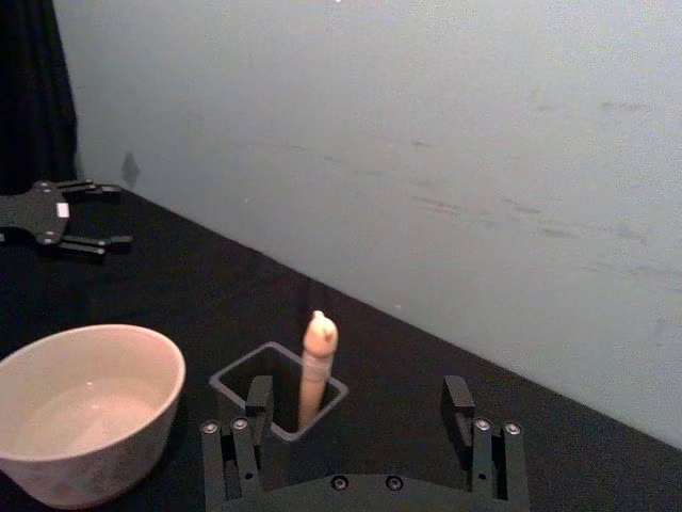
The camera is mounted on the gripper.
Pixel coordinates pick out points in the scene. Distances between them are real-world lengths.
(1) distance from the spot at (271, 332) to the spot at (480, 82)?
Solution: 13.4 in
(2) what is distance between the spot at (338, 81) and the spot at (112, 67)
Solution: 20.1 in
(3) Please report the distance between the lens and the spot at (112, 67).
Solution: 30.0 in
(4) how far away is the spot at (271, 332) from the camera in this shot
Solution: 18.7 in
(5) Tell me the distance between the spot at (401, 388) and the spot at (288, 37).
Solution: 17.3 in
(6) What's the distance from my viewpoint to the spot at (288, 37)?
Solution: 20.6 in
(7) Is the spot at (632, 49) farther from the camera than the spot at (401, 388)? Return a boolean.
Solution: false
